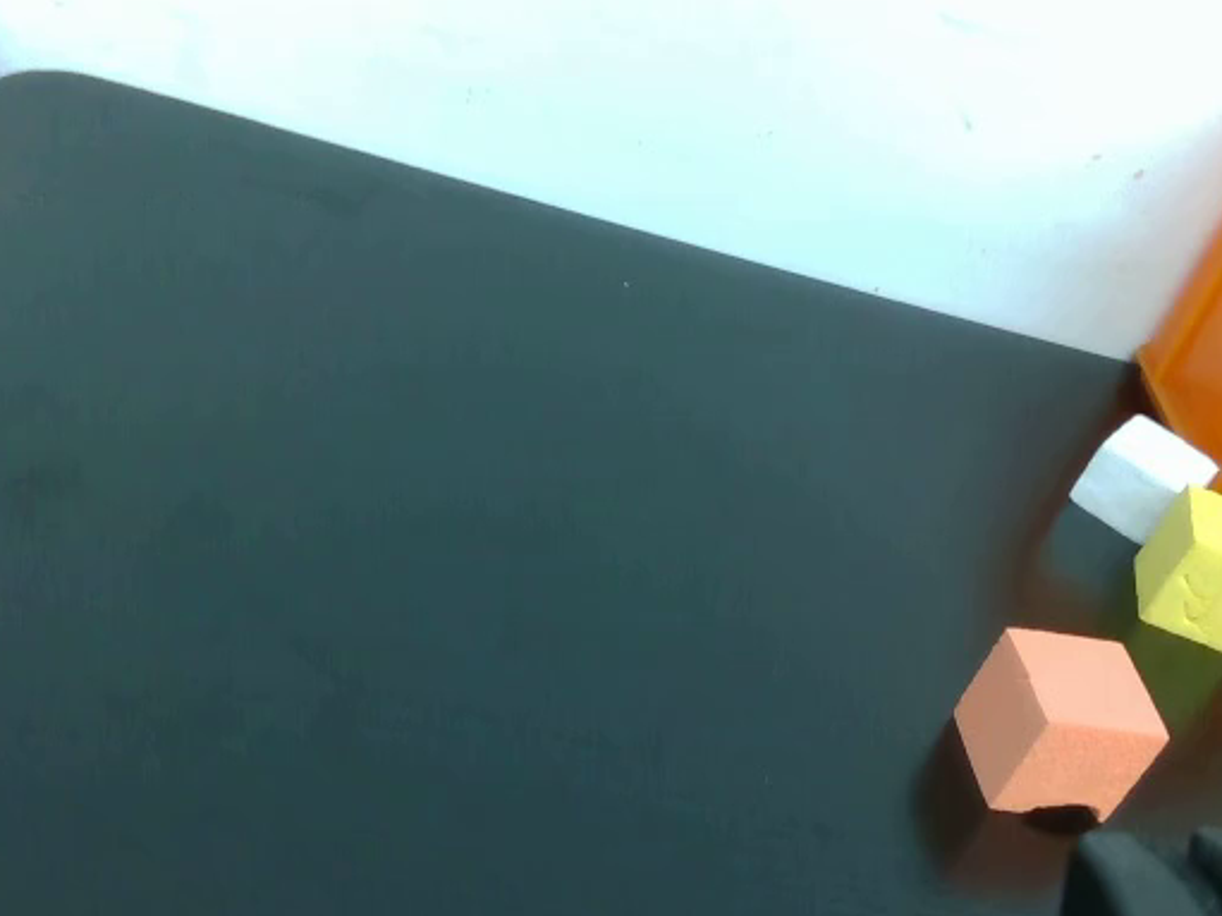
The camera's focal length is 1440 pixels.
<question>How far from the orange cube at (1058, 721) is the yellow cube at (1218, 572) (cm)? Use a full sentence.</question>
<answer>From the yellow cube at (1218, 572) to the orange cube at (1058, 721) it is 13.7 centimeters.</answer>
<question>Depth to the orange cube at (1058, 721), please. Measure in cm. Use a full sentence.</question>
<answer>From the viewpoint of this photo, the orange cube at (1058, 721) is 38.6 centimeters away.</answer>
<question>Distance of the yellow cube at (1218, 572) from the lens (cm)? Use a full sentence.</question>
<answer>In camera coordinates, the yellow cube at (1218, 572) has a depth of 48.7 centimeters.</answer>
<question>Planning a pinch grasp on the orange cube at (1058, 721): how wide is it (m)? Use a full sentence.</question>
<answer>To fit around the orange cube at (1058, 721), the fingers should spread 0.060 meters.</answer>
